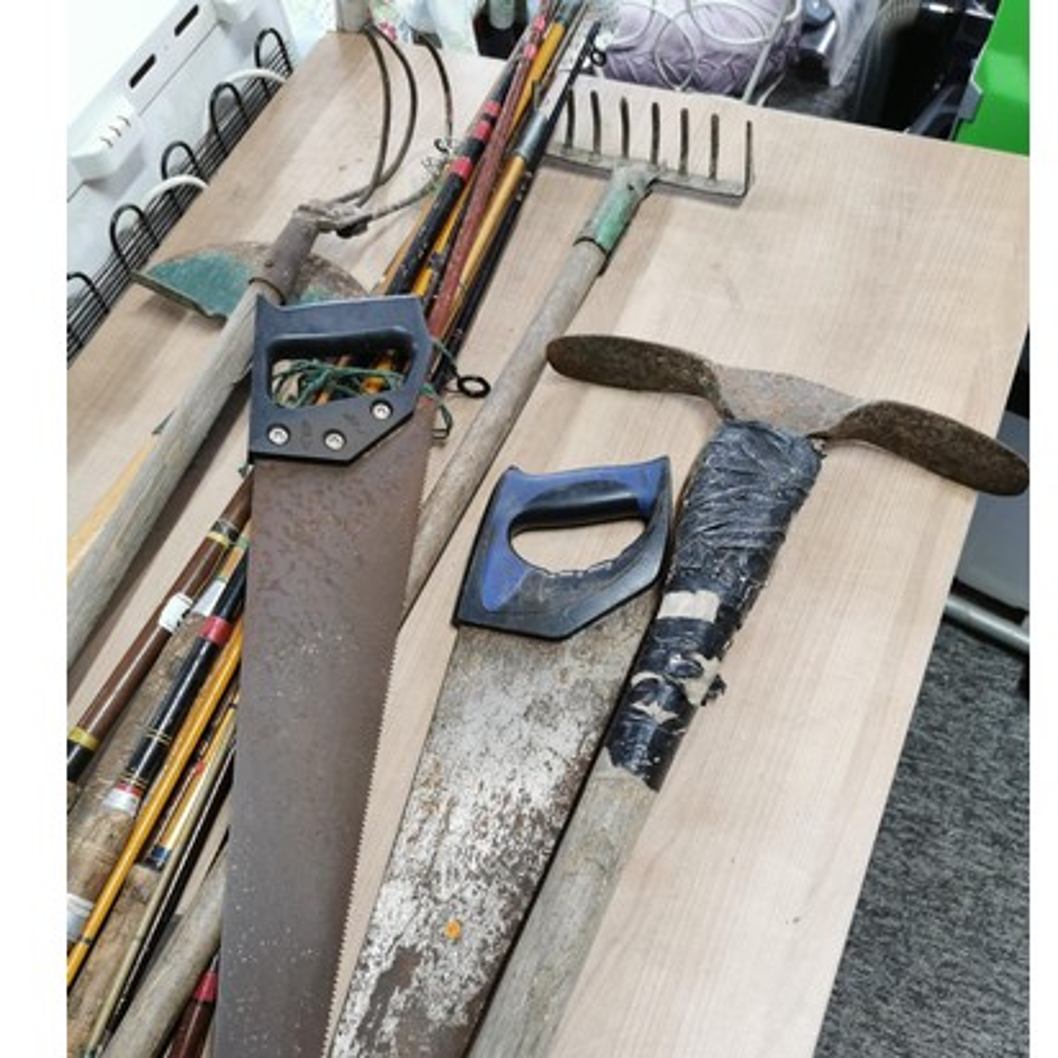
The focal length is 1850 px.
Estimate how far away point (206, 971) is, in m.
0.919
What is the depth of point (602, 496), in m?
1.040
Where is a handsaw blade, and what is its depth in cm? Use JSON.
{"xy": [296, 810], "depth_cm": 95.0}
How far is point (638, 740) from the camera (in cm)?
96.3
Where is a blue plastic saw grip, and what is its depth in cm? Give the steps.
Position in the image: (558, 509)
Endpoints: (455, 617), (668, 481)
Apparent size = sqrt((668 - 455)^2 + (617 - 481)^2) = 253 px
True size: about 14.0 cm
Depth = focal length * true size / apparent size = 1850 * 14.0 / 253 = 102.4 cm
